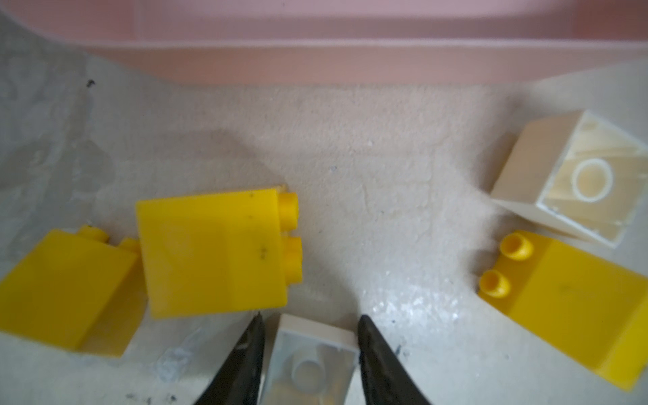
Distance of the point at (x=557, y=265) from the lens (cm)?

Roughly 7.9cm.

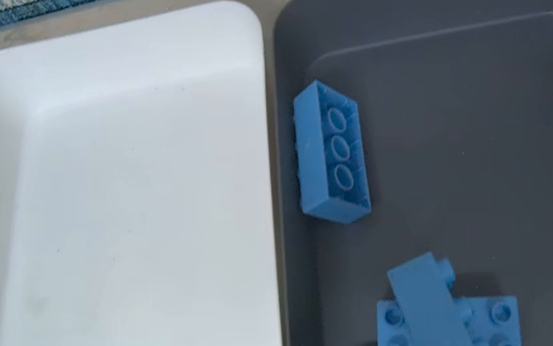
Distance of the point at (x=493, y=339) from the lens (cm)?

Roughly 17.4cm.

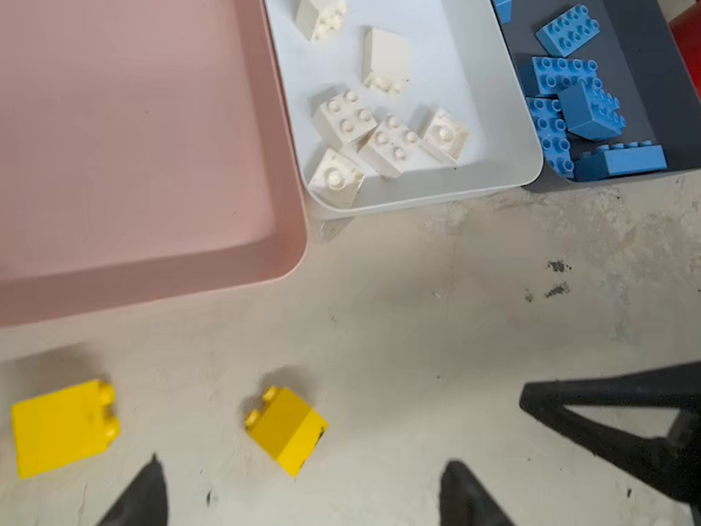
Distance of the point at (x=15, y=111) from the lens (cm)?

Roughly 26.2cm.

